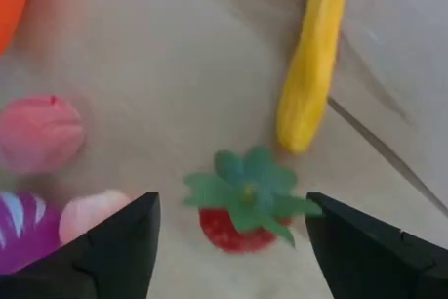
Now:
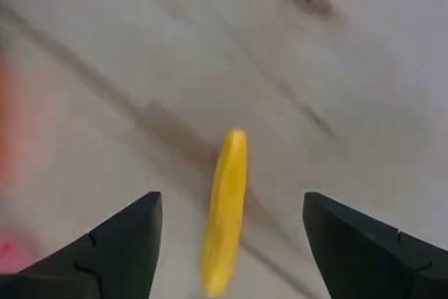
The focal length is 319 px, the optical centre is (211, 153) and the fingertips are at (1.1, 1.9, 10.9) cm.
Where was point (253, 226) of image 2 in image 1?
[343, 79]
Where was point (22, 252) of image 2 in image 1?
[71, 110]
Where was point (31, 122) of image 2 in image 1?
out of view
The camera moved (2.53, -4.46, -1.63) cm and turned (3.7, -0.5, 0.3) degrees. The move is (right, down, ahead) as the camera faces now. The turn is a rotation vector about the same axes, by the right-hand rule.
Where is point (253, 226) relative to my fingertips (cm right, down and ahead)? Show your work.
Same point in image 1: (343, 79)
Lens distortion: small
Without the rotation = (343, 79) rotated by (-3.7, 0.5, -0.3) degrees = (344, 100)
Parallax in y = 100 - 226 = -126 px
Pixels from centre = 100 - 153 = -53 px
Depth = (focal length * move down - pixels from centre * move ahead) / parallax = (319 * (-4.46) - (-53) * (-1.63)) / (-126) = (-1422.74 - 86.39) / (-126) = -1509.13 / (-126) = 12.0 cm
Right of the camera = (x - centre x) * depth / focal length = (253 - 211) * 12.0 / 319 = 1.6 cm
Down from the camera = (y - centre y) * depth / focal length = (226 - 153) * 12.0 / 319 = 2.7 cm
From the fingertips = (right, down, depth) - fingertips = (1.6, 2.7, 12.0) - (1.1, 1.9, 10.9) = (0.5, 0.8, 1.1) cm
Between the fingers? maybe
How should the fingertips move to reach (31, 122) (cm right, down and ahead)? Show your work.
Same point in image 1: out of view, so can't triangulate
Estimated depth ≈ 13.0 cm
Right of the camera = (x - centre x) * depth / focal length = (31 - 211) * 13.0 / 319 = -7.3 cm
Down from the camera = (y - centre y) * depth / focal length = (122 - 153) * 13.0 / 319 = -1.3 cm
From the fingertips = (right, down, depth) - fingertips = (-7.3, -1.3, 13.0) - (1.1, 1.9, 10.9) = (-8.4, -3.2, 2.1) cm
Between the fingers? no
